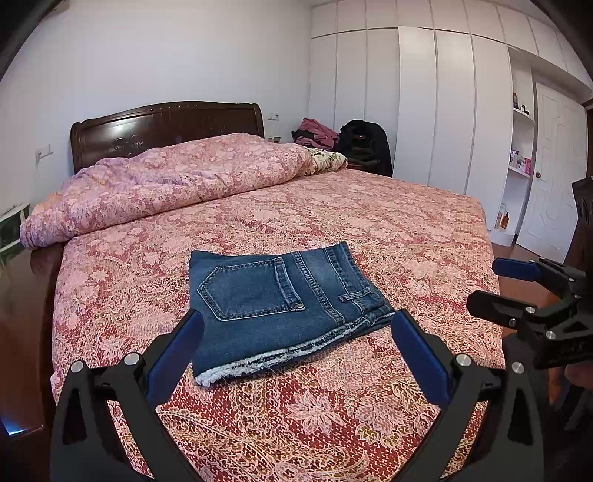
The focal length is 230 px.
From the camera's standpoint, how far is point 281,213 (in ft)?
2.290

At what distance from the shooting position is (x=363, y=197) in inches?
35.86

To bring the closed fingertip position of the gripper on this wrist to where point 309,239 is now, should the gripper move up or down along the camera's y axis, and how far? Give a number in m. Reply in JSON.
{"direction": "up", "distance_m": 0.056}

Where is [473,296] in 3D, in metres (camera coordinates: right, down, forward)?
(0.118, 0.031, 0.116)

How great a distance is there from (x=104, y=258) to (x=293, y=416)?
1.749ft

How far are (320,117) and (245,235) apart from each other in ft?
8.572

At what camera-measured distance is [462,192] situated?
5.876 feet

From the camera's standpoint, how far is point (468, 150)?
1.592 meters

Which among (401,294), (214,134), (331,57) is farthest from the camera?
(331,57)

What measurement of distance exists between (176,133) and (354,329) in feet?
6.276

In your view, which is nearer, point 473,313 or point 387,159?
point 473,313

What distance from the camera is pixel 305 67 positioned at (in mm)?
2258

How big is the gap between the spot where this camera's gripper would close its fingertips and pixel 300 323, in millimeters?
146

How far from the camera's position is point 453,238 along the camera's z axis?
1.878 ft

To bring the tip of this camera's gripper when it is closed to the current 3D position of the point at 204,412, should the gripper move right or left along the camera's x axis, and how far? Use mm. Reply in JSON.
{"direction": "left", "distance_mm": 92}

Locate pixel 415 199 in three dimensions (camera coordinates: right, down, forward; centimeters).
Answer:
(56.8, -23.7, 96.5)

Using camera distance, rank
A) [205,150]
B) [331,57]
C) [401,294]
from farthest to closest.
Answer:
[331,57] > [205,150] > [401,294]

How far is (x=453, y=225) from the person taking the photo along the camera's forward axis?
2.202 feet

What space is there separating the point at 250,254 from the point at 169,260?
0.588ft

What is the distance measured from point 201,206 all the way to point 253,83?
1948 mm

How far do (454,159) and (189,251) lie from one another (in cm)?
237.3

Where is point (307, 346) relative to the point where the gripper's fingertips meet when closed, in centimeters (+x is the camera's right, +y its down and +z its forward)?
(1.3, 7.4, 11.0)

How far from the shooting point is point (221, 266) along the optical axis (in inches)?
13.86

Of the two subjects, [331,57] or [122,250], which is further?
[331,57]

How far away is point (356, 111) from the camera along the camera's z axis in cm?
222.2

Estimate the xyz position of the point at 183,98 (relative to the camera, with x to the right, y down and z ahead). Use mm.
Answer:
(-971, -1295, 1468)

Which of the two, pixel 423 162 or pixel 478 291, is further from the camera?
pixel 423 162
